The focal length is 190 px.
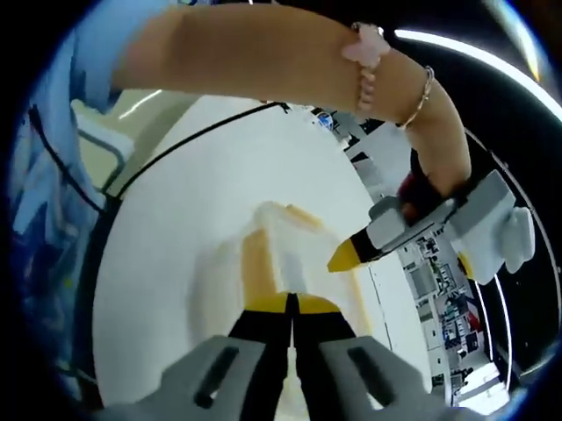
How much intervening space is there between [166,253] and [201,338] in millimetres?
87

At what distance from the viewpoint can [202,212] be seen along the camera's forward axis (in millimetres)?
207

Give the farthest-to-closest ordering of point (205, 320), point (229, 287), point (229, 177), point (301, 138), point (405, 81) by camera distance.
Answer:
1. point (301, 138)
2. point (229, 177)
3. point (229, 287)
4. point (205, 320)
5. point (405, 81)

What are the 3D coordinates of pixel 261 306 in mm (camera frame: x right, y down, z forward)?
(-16, 49, 87)

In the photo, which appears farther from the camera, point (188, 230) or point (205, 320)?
point (188, 230)

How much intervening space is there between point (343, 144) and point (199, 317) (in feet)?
5.445

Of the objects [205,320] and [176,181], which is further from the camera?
[176,181]

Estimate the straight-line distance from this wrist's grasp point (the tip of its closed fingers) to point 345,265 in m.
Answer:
0.057

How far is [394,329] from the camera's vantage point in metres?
0.419

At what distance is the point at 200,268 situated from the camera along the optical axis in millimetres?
168

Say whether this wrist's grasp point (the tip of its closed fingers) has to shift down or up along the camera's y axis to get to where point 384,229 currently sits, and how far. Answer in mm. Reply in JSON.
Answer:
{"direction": "up", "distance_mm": 43}

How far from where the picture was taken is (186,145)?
239mm

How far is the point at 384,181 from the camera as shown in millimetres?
2749

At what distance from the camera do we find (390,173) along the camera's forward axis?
2.648 m

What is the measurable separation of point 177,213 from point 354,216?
612 mm

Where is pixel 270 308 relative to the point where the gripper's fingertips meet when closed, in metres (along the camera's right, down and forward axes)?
(-0.022, -0.006, -0.041)

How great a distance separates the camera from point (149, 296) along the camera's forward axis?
0.113 meters

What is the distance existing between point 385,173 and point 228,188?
2992 millimetres

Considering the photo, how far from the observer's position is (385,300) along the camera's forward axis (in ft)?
1.579

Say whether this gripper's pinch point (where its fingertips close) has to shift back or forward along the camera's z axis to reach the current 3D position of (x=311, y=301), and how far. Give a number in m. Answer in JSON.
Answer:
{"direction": "back", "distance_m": 0.031}

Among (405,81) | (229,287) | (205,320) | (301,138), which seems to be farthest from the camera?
(301,138)

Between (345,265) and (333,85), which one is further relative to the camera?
(345,265)

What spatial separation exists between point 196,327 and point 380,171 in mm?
3186

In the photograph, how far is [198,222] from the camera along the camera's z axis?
19.6cm

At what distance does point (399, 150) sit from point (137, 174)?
3.372m

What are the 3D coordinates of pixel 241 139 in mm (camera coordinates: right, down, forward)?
(-108, -162, 371)

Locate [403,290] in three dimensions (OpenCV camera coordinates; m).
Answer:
(0.519, 0.362, 0.689)
